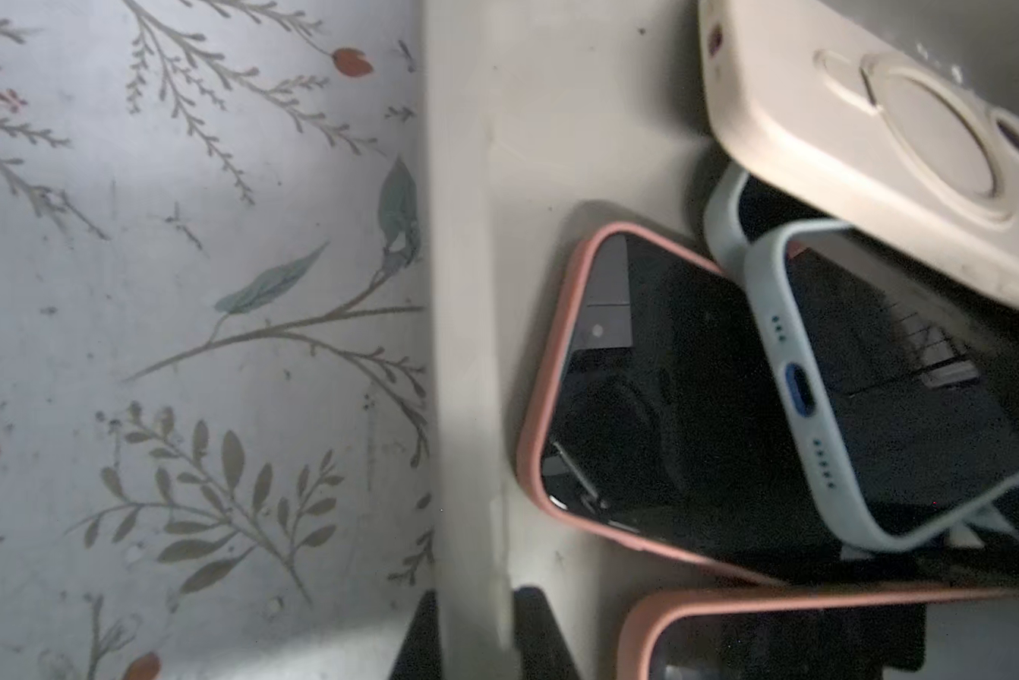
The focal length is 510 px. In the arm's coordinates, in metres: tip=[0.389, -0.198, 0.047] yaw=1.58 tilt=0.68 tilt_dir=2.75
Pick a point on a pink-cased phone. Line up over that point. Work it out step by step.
Pink-cased phone: at (571, 295)
Going straight down, the gripper lands at: (435, 563)
Error right in the picture ≈ 0.028 m
Error up in the picture ≈ 0.061 m
Picture right, in the arm's axes = (cos(yaw), sin(yaw)) = (cos(1.58), sin(1.58)) = (-0.009, 1.000)
Picture up, in the arm's axes = (-sin(yaw), cos(yaw)) = (-1.000, -0.009)
Move = error right · picture right + error up · picture up = 0.028 · (-0.009, 1.000) + 0.061 · (-1.000, -0.009) = (-0.061, 0.027) m
Goal = tip + move = (0.389, -0.198) + (-0.061, 0.027) = (0.328, -0.171) m
Distance to move = √((-0.061)² + 0.027²) = 0.067 m
Already lined up (within 0.02 m)? 0.067 ≥ 0.02, so no
